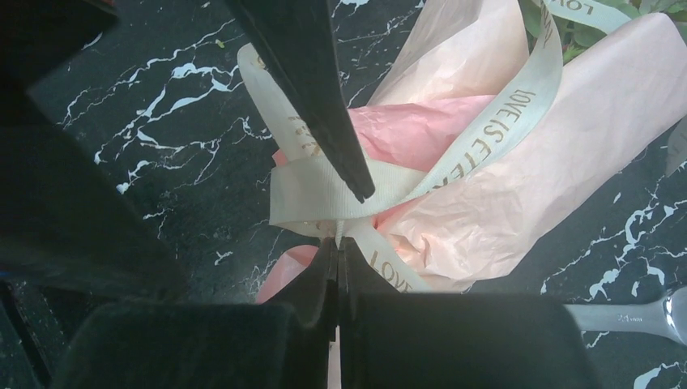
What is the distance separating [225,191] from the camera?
0.914 feet

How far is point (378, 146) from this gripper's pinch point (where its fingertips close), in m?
0.051

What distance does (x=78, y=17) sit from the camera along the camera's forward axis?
0.090 m

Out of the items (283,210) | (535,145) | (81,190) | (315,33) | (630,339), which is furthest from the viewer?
(630,339)

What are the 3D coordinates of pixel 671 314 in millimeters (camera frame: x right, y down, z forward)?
(235, 84, 250)

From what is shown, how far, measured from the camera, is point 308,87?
6.9 cm

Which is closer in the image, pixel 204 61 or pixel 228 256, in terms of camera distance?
pixel 228 256

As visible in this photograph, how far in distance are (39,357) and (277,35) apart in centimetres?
33.3

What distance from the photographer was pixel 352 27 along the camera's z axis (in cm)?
29.8

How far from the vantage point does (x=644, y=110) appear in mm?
218

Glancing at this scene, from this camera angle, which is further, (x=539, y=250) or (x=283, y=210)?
(x=539, y=250)

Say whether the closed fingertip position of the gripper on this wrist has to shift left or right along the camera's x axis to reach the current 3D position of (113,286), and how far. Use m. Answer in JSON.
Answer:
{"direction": "left", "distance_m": 0.060}

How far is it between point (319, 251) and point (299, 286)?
0.103 feet

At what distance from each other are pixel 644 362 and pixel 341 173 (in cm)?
30.0

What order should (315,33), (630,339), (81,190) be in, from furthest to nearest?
(630,339), (81,190), (315,33)

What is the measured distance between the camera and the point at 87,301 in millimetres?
268

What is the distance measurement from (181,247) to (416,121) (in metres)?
0.205

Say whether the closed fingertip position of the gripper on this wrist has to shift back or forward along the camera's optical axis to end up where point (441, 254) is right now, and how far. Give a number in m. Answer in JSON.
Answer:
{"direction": "forward", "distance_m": 0.043}

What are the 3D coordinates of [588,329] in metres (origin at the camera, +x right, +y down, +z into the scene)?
(0.177, 0.095, 0.251)

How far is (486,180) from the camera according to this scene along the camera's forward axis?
0.624ft

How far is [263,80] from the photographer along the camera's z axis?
0.149 m

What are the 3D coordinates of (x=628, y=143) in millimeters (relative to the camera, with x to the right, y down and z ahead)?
(180, -35, 220)

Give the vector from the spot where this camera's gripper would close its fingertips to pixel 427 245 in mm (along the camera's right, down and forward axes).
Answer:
(47, 6, 40)

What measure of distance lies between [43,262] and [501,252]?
19.8 centimetres

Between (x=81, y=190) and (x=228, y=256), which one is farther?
(x=228, y=256)

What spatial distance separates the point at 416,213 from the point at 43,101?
1.064ft

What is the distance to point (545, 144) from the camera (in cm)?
19.9
